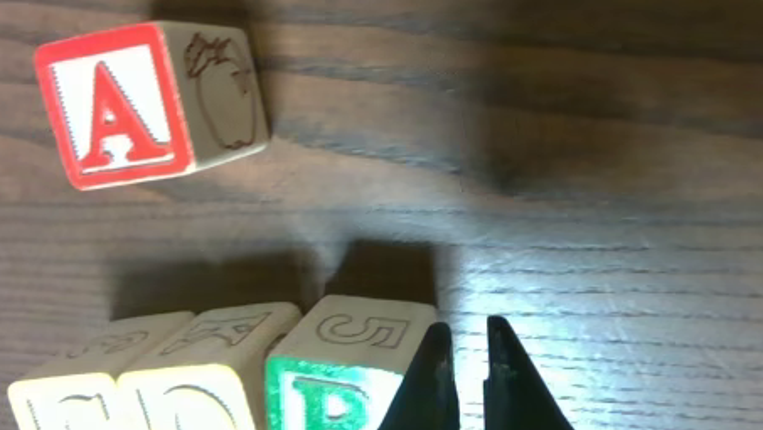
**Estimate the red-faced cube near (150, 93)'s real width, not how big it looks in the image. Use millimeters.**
29 mm.

